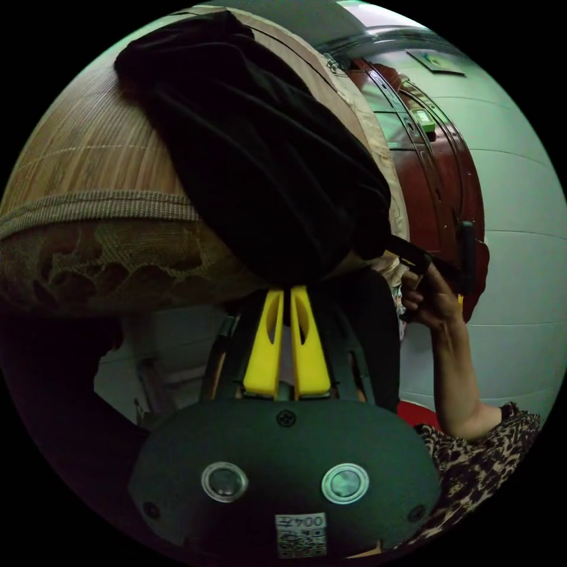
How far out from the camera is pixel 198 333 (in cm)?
62.0

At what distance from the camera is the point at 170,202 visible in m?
0.08

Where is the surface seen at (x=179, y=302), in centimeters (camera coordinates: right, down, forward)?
(-10.5, 1.3, 14.2)

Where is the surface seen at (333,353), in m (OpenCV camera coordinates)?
(0.022, 0.031, 0.074)

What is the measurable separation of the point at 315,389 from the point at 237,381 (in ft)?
0.11

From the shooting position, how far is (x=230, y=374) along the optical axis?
6.4 centimetres

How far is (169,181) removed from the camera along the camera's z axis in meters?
0.08

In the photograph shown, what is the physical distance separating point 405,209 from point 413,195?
0.403 feet

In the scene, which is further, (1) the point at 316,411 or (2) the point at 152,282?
(2) the point at 152,282

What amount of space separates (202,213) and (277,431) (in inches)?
4.78

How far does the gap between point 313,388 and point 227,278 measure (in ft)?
0.40

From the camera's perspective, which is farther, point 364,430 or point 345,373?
point 345,373

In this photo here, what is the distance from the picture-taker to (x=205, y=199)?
0.09m

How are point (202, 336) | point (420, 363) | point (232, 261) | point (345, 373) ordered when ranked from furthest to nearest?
point (420, 363)
point (202, 336)
point (232, 261)
point (345, 373)

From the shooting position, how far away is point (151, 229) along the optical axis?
0.255 ft

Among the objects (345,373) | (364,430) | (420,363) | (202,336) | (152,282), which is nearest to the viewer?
(364,430)

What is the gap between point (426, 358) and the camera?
904 millimetres

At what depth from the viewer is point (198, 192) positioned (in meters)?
0.09

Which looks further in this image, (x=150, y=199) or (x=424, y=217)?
(x=424, y=217)

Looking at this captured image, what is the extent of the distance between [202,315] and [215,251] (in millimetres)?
609

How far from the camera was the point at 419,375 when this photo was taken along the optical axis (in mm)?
927

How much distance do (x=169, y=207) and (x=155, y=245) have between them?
27 millimetres

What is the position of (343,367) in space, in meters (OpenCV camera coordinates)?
(0.026, 0.036, 0.068)
